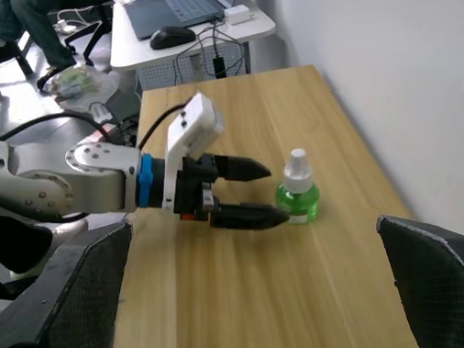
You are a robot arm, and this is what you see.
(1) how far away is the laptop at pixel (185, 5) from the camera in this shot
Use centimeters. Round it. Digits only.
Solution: 92
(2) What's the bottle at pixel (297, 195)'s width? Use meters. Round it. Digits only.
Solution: 0.04
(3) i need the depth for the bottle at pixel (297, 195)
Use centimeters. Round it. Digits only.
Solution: 37
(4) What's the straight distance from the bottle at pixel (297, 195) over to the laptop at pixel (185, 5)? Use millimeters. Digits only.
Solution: 757
